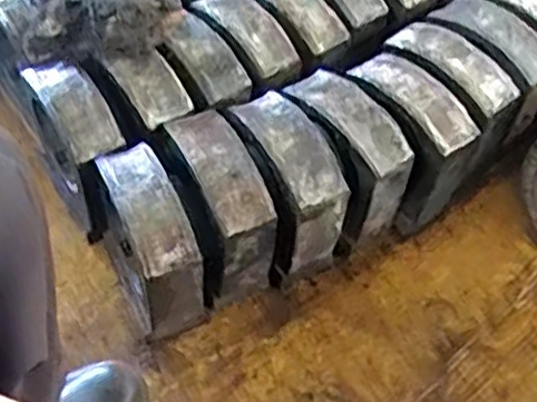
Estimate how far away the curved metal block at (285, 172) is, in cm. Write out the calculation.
Edge pixels: (270, 90), (321, 268)
Real span ≈ 20.8 cm
Apparent span = √((321 - 270)² + (268 - 90)²) = 185 px
Focal length ≈ 740 px
Distance from the camera = focal length · real span / apparent span = 740 · 20.8 / 185 = 83.2 cm
